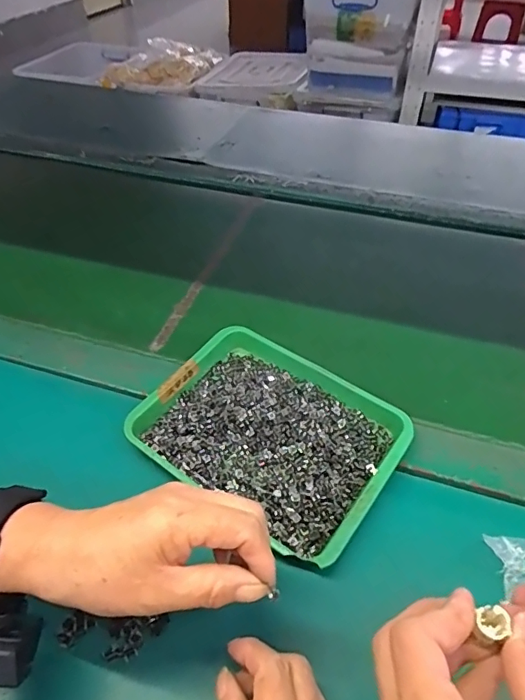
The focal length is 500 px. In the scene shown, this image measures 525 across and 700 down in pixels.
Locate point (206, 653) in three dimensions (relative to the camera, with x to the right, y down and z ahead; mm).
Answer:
(-38, 204, 332)

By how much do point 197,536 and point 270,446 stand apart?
0.623ft

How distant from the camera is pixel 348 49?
2.110 meters

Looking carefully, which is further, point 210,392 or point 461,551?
point 210,392

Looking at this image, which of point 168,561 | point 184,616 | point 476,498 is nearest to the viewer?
point 168,561

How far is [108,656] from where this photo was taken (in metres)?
0.330

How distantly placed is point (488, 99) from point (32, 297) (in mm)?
2301

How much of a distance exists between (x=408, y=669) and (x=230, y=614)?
7.29 inches

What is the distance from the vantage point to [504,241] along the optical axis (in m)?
0.663

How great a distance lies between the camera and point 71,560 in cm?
24.9

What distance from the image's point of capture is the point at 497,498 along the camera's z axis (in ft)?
1.341

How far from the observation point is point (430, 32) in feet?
6.195

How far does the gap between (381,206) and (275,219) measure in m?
0.166

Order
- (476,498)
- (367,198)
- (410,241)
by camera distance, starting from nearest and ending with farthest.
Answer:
(476,498) < (410,241) < (367,198)

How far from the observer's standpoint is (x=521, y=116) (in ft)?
7.230

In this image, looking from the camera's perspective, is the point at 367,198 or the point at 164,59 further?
the point at 164,59

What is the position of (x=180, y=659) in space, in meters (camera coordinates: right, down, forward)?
(-0.055, 0.207, 0.330)

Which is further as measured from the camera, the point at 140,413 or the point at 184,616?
the point at 140,413

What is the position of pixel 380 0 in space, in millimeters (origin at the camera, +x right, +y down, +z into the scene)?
(455, -1350, 1911)

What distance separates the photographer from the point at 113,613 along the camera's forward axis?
250mm

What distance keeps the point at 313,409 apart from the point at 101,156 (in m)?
0.719

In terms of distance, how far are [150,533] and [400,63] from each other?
2293mm

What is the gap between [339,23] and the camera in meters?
2.017
